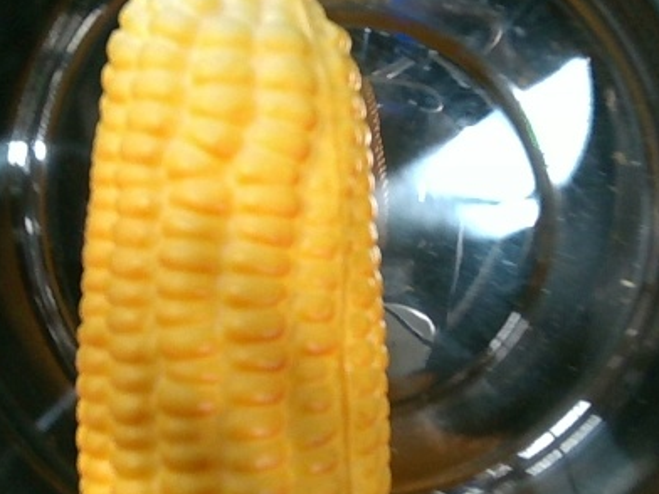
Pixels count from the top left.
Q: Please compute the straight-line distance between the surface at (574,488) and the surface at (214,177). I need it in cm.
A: 18.7
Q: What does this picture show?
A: The picture shows a close-up of an ear of corn in front of a round, shiny, transparent dish or lid.
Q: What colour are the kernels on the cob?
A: The kernels are yellow.
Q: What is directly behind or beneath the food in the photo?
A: A round, clear glass-like dish or lid is behind the food.
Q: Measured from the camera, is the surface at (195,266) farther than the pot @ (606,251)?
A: no
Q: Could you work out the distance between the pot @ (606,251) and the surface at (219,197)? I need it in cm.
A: 17.5
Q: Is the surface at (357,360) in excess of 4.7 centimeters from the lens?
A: yes
